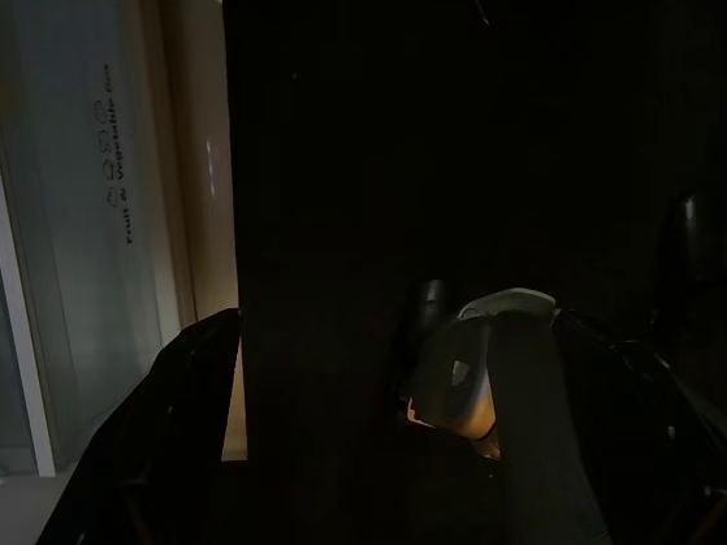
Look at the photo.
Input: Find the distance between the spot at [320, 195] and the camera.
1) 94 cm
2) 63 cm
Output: 2
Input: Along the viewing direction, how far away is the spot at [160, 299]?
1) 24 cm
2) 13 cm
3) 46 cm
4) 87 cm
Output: 3
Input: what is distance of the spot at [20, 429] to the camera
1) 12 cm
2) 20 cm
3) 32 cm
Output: 3
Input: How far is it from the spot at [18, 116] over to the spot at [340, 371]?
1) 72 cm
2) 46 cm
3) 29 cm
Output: 2
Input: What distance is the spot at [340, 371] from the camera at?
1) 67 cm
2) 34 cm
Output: 1
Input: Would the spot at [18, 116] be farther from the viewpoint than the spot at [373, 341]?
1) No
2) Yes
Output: 1
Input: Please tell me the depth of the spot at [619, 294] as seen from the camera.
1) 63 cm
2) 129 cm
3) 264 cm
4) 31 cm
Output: 1
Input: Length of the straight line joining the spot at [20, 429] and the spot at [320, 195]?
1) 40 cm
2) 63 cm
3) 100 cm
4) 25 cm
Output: 1
